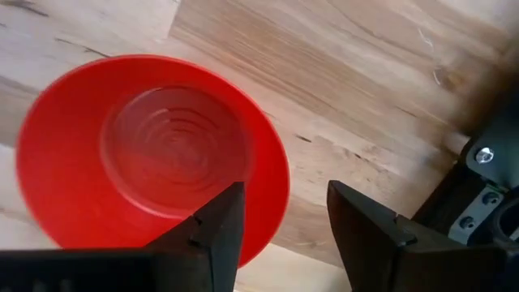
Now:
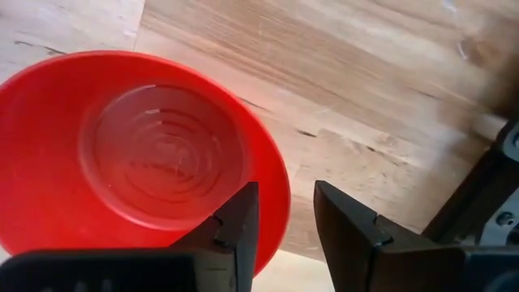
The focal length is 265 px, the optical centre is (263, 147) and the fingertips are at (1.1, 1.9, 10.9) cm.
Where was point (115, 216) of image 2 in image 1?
[126, 202]
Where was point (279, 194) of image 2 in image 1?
[279, 191]
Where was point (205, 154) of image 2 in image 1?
[212, 150]
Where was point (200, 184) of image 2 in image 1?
[205, 177]
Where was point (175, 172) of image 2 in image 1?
[184, 165]
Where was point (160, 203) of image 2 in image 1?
[167, 192]
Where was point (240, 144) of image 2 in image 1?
[245, 143]
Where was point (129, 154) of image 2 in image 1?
[144, 147]
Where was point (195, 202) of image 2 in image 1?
[199, 193]
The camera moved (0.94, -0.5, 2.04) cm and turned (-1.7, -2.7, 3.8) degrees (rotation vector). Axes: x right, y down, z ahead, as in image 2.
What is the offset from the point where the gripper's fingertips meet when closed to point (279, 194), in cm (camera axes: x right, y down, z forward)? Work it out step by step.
Match in image 1: (279, 191)
Lens distortion: small
Without the rotation = (279, 191) rotated by (1.7, 2.7, -3.8) degrees = (294, 182)
Parallax in x = 294 - 279 = 15 px
Pixels from centre = 294 - 263 = 31 px
Depth = (focal length * move right - pixels from centre * move ahead) / parallax = (265 * 0.94 - 31 * 2.04) / 15 = (249.1 - 63.24) / 15 = 185.86 / 15 = 12.4 cm
Right of the camera = (x - centre x) * depth / focal length = (279 - 263) * 12.4 / 265 = 0.7 cm
Down from the camera = (y - centre y) * depth / focal length = (194 - 147) * 12.4 / 265 = 2.2 cm
From the fingertips = (right, down, depth) - fingertips = (0.7, 2.2, 12.4) - (1.1, 1.9, 10.9) = (-0.4, 0.3, 1.5) cm
Would closing now pinch that exact spot? maybe
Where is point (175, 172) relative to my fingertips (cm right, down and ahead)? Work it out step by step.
Match in image 1: (184, 165)
Lens distortion: small
Without the rotation = (184, 165) rotated by (1.7, 2.7, -3.8) degrees = (199, 162)
Parallax in x = 199 - 175 = 24 px
Pixels from centre = 199 - 263 = -64 px
Depth = (focal length * move right - pixels from centre * move ahead) / parallax = (265 * 0.94 - (-64) * 2.04) / 24 = (249.1 - (-130.56)) / 24 = 379.66 / 24 = 15.8 cm
Right of the camera = (x - centre x) * depth / focal length = (175 - 263) * 15.8 / 265 = -5.2 cm
Down from the camera = (y - centre y) * depth / focal length = (172 - 147) * 15.8 / 265 = 1.5 cm
From the fingertips = (right, down, depth) - fingertips = (-5.2, 1.5, 15.8) - (1.1, 1.9, 10.9) = (-6.3, -0.4, 4.9) cm
Would closing now pinch that exact spot? no
